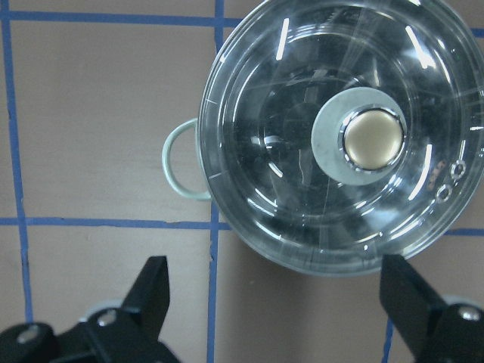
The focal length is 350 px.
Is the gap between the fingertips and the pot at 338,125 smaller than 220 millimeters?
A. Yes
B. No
A

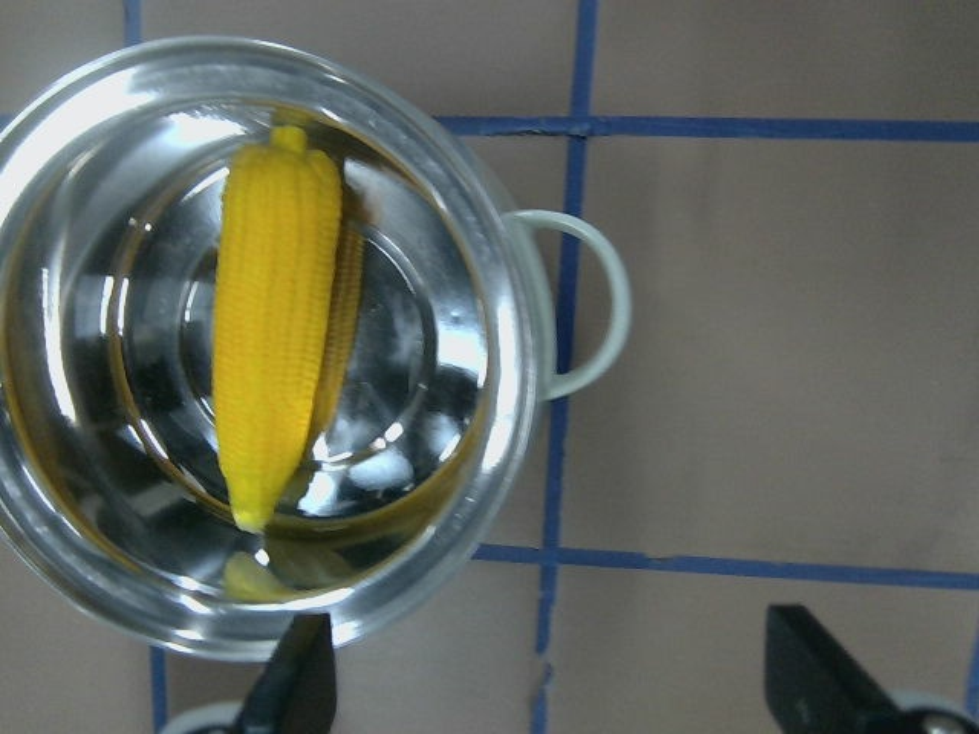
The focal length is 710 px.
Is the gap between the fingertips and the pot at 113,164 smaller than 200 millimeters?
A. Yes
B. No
B

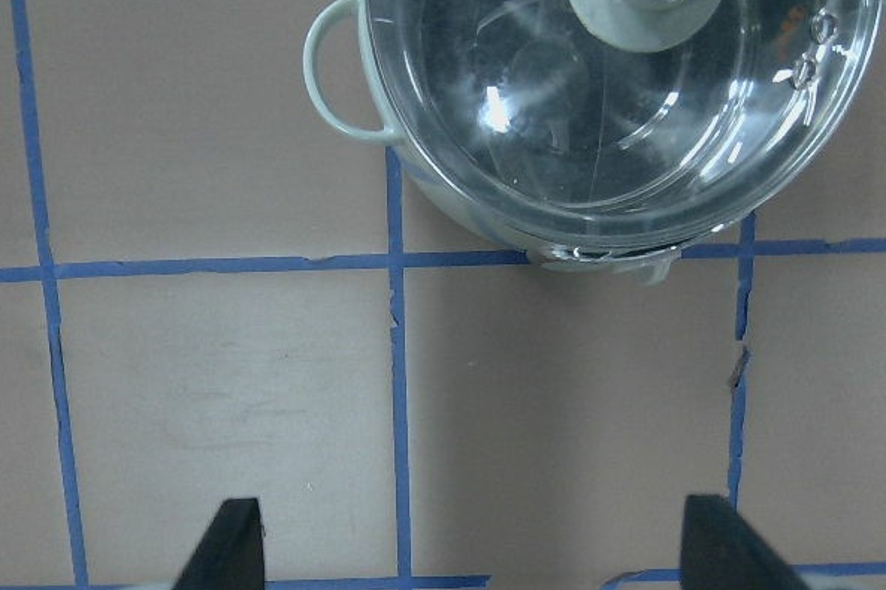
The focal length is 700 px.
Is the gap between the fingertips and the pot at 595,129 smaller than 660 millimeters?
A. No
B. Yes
B

